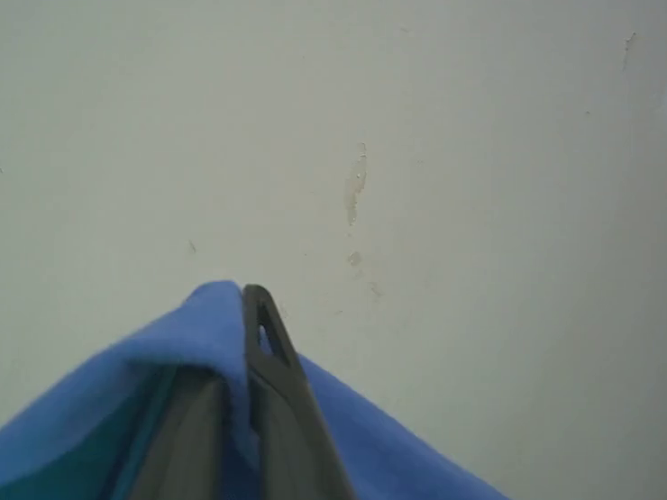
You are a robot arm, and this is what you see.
The distance between the camera and the spot at pixel (554,177) comes out to 57.9 centimetres.
In this image, the depth of the spot at pixel (468,328) is roughly 55.4 centimetres.
Comparing the spot at pixel (445,417) with the spot at pixel (357,108), the object at greater depth is the spot at pixel (445,417).
Seen from the camera, the spot at pixel (406,207) lies at a depth of 49.9 centimetres.
Looking through the camera, the spot at pixel (530,8) is about 50.5 centimetres away.
Seen from the camera, the spot at pixel (214,183) lies at a depth of 42.9 centimetres.
